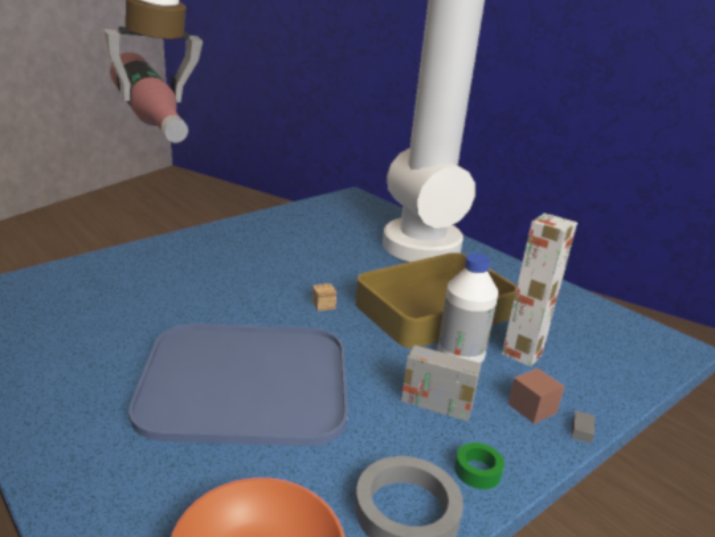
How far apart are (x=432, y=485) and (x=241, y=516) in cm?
19.6

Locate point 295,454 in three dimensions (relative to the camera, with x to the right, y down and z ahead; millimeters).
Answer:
(-68, 204, 674)

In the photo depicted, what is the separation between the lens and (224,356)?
0.818m

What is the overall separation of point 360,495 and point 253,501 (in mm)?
104

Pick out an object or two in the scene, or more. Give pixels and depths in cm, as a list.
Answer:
- block (583, 427): 73.4 cm
- bottle (151, 97): 81.6 cm

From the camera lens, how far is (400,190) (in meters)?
1.101

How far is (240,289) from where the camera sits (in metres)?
0.984

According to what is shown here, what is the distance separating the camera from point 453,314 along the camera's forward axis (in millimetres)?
822

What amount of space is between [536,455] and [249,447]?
32.1 cm

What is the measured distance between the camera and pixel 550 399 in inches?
29.52

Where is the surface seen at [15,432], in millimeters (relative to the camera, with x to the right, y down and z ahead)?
(-383, 184, 663)

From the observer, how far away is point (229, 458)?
0.659m

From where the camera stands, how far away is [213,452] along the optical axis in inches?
26.15

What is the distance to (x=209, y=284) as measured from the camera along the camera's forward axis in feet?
3.254
